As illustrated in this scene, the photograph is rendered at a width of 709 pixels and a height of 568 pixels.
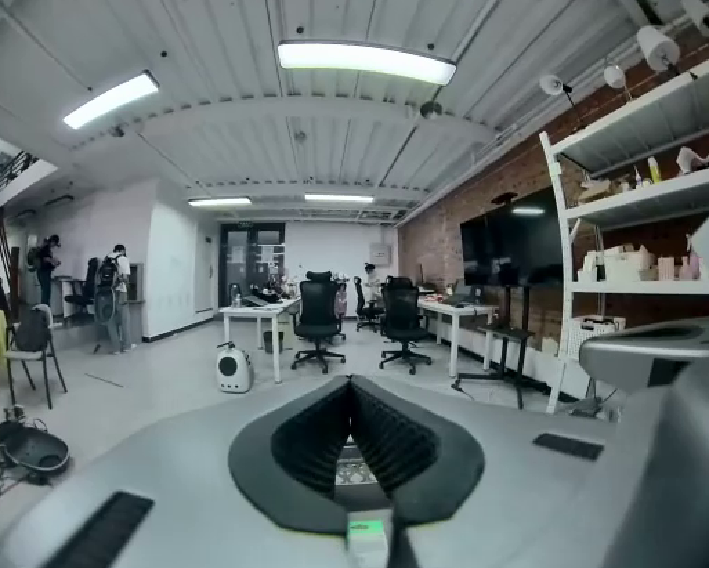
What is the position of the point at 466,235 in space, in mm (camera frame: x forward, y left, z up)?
(2098, -1231, 523)

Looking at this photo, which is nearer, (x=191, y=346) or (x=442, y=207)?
(x=191, y=346)

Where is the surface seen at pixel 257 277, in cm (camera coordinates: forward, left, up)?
(471.7, 233.5, 15.7)

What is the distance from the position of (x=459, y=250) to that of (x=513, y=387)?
195.1cm

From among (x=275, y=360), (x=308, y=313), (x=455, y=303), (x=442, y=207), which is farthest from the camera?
(x=442, y=207)

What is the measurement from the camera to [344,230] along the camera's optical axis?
4.95m

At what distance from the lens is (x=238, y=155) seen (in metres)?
2.46

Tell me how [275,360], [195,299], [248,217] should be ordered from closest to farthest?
[275,360]
[195,299]
[248,217]

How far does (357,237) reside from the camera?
16.376ft

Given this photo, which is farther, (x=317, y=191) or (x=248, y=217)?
(x=248, y=217)

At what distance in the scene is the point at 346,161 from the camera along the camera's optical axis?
2854 millimetres

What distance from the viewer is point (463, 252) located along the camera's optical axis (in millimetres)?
2164

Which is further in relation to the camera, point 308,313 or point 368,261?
point 368,261

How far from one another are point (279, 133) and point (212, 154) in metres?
1.14

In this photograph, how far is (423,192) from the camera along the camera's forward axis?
3.83 meters

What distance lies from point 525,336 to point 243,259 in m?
5.32

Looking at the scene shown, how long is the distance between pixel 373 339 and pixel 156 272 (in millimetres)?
3911

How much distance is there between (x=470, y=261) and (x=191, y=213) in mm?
5066

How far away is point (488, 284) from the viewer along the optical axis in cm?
179.7

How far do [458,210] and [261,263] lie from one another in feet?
13.99

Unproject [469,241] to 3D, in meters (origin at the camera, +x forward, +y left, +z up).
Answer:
(2.055, -1.235, 0.453)

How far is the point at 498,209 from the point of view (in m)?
1.62

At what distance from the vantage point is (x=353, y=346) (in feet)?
10.46
